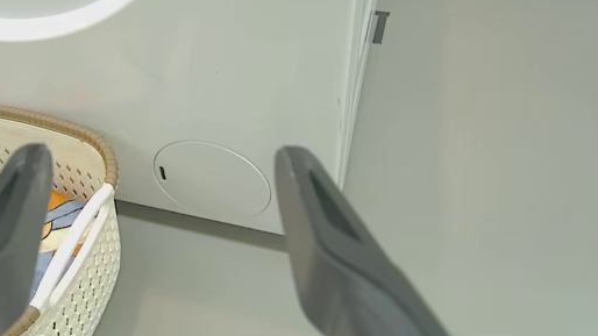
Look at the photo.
<question>What's the depth of the spot at (118, 257) in this frame?
A. 31.4 centimetres
B. 73.0 centimetres
C. 47.9 centimetres</question>
<answer>C</answer>
<question>What's the depth of the spot at (109, 228) in this frame?
A. 77.2 centimetres
B. 24.7 centimetres
C. 43.7 centimetres</question>
<answer>C</answer>
<question>What's the depth of the spot at (553, 190) in this frame?
A. 115.4 centimetres
B. 64.2 centimetres</question>
<answer>B</answer>
<question>What's the depth of the spot at (354, 148) in this frame?
A. 67.1 centimetres
B. 118.3 centimetres</question>
<answer>A</answer>
<question>What's the depth of the spot at (543, 90) in this frame?
A. 129.8 centimetres
B. 223.9 centimetres
C. 75.3 centimetres
D. 43.7 centimetres</question>
<answer>C</answer>
